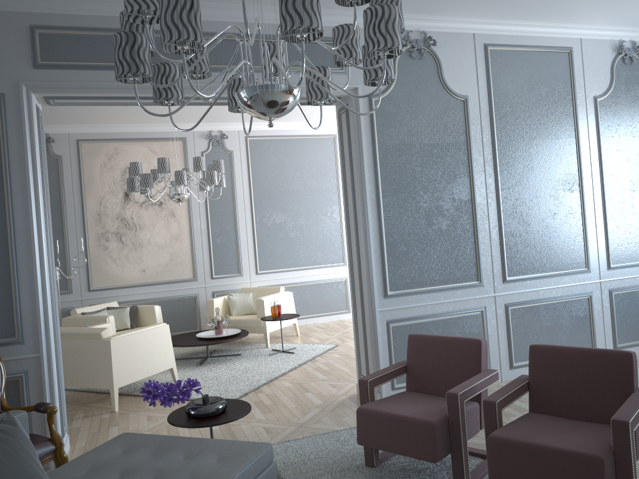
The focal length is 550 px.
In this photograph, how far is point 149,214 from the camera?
6906 millimetres

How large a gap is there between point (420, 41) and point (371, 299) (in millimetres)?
1908

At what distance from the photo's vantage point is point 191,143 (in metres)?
7.10

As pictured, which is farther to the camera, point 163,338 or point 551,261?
point 163,338

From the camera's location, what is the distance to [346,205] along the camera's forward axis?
4096 millimetres

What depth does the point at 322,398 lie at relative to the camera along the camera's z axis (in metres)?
4.13

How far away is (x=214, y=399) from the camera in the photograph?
9.16ft

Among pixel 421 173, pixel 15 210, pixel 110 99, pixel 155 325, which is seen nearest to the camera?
pixel 15 210

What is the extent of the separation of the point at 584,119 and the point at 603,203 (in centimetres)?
71

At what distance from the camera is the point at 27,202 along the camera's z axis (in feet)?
10.5

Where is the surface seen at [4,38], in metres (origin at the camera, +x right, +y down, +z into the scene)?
(-1.82, -1.11, 3.19)

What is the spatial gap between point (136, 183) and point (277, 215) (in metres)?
2.30

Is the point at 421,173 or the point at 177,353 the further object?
the point at 177,353

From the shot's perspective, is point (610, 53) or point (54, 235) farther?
point (54, 235)

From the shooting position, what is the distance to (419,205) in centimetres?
402

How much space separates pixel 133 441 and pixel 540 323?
3.16 m

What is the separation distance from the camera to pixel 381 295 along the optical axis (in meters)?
3.90

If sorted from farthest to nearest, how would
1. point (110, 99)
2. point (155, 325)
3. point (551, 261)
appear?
point (155, 325) > point (551, 261) > point (110, 99)

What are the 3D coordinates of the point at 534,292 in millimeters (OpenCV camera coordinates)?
(1680, 492, 4323)

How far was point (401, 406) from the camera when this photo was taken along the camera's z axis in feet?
8.93

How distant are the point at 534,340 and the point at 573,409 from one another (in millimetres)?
1911

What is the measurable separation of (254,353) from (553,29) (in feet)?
13.6

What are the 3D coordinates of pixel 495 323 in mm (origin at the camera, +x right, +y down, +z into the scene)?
(1341, 712, 4208)
